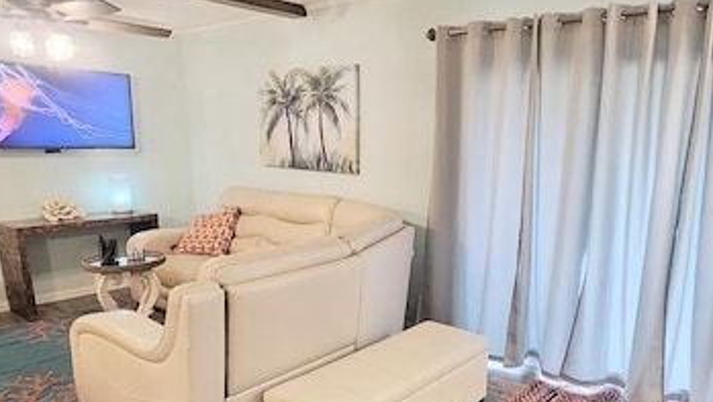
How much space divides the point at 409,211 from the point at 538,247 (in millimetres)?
1119

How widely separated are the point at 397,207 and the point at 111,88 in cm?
297

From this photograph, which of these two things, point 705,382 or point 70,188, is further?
point 70,188

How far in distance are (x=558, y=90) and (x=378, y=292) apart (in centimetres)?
155

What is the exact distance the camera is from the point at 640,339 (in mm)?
2629

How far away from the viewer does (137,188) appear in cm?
574

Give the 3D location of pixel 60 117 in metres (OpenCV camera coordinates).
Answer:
(-2.40, -0.66, 5.17)

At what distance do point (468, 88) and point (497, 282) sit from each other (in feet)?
4.03

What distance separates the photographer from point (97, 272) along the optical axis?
382 centimetres

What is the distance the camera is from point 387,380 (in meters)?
2.38

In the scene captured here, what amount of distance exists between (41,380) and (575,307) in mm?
3214

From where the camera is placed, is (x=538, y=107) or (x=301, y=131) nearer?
(x=538, y=107)

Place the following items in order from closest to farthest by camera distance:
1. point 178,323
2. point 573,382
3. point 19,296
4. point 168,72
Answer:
1. point 178,323
2. point 573,382
3. point 19,296
4. point 168,72

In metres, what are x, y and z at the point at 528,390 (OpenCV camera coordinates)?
(1.04, 1.14, 3.03)

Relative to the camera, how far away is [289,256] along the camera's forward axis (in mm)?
2561

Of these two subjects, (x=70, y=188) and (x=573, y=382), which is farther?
(x=70, y=188)

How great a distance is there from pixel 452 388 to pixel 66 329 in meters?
3.19

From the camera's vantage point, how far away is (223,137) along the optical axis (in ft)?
18.6

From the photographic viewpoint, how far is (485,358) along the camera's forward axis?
9.31ft

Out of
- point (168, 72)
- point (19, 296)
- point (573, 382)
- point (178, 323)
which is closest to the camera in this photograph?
point (178, 323)

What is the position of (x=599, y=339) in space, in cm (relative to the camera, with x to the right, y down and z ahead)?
(140, 80, 286)

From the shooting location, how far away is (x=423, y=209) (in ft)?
12.8

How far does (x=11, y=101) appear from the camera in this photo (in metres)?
4.95
